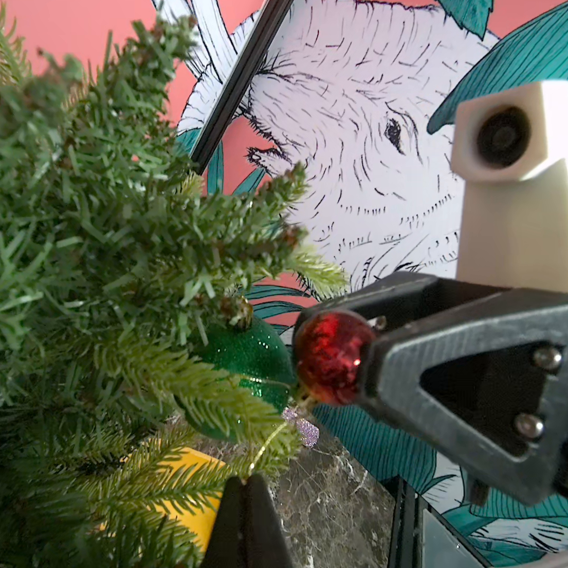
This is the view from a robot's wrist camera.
- quick check: the glossy red ball at pixel (333, 357) left or right of the tool tip
- To line up with the glossy red ball at pixel (333, 357), the gripper must shift right.
- Report the glossy red ball at pixel (333, 357)'s offset above or below the gripper's aim line in the gripper frame. A rough figure will do.
- In the gripper's frame, the glossy red ball at pixel (333, 357) sits relative to its pointing line, up or down, at 3 centimetres up.
- What forward advance puts the fingertips level with the glossy red ball at pixel (333, 357)? A rough figure will do.
- Only counting the approach direction, the glossy red ball at pixel (333, 357) is forward of the fingertip plane by 2 centimetres.
